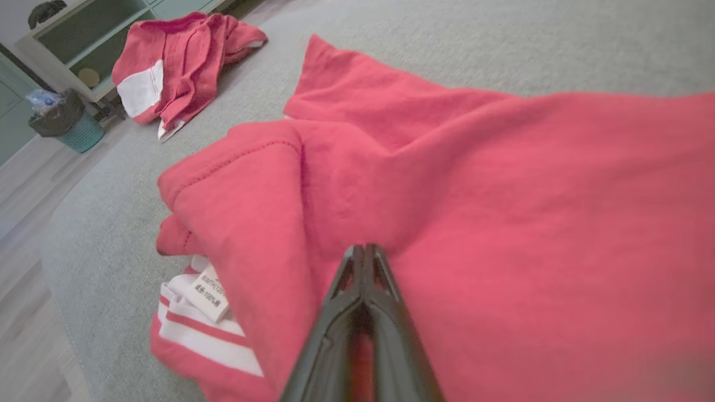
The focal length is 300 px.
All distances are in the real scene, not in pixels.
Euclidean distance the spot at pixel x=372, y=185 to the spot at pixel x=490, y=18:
18 cm
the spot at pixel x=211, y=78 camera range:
29 cm
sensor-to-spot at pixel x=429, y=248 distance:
9 cm
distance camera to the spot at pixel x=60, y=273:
26 cm
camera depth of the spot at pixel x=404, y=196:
10 cm
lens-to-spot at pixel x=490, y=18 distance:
20 cm
